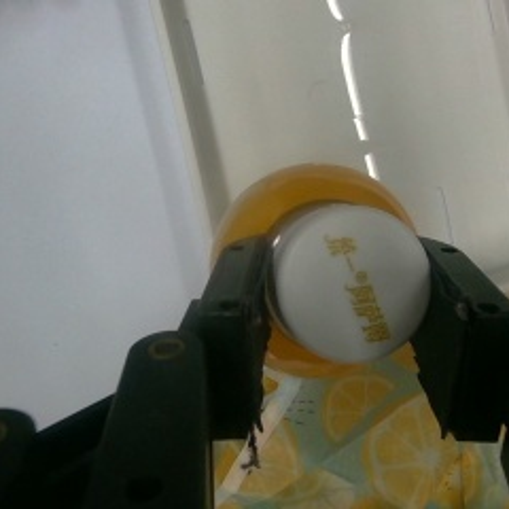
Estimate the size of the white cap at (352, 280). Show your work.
Physical span: about 3.1 cm
Endpoints: (352, 206), (352, 361)
Span in the image = 361 - 206 = 155 px
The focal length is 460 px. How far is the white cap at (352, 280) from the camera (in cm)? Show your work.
Depth = focal length * physical span / span in the image = 460 * 3.1 / 155 = 9.2 cm
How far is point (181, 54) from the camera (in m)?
0.238
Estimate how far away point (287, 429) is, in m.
0.180
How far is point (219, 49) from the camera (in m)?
0.243
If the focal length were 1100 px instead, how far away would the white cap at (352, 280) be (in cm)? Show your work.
Depth = focal length * physical span / span in the image = 1100 * 3.1 / 155 = 22.0 cm
